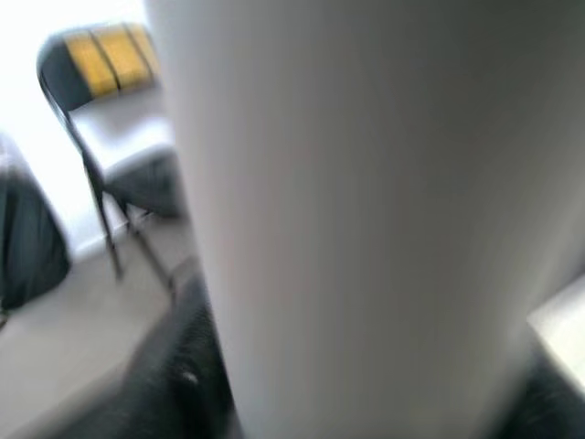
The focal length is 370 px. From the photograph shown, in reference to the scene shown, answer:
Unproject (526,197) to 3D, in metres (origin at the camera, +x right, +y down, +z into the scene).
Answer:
(0.028, -0.003, 0.042)

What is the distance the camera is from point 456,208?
41 millimetres

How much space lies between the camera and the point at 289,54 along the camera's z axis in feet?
0.12

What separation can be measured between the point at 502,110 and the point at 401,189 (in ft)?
0.04

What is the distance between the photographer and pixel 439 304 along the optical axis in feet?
0.16

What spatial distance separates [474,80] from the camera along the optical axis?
0.114 feet

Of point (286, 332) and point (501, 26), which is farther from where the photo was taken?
point (286, 332)

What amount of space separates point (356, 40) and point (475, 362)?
0.05 metres

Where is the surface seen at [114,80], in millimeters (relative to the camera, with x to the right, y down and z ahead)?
(-425, -345, 892)

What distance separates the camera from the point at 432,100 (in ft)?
0.12

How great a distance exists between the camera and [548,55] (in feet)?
0.11

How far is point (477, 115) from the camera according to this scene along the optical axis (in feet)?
0.12

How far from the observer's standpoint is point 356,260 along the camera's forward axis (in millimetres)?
46

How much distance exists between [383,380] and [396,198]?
0.03m

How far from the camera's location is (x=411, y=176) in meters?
0.04

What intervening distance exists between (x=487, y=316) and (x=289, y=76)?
0.04 metres

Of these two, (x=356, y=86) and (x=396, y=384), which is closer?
(x=356, y=86)

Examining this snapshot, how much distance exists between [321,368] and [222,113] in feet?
0.13

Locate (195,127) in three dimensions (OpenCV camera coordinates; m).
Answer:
(-0.012, -0.012, 0.046)
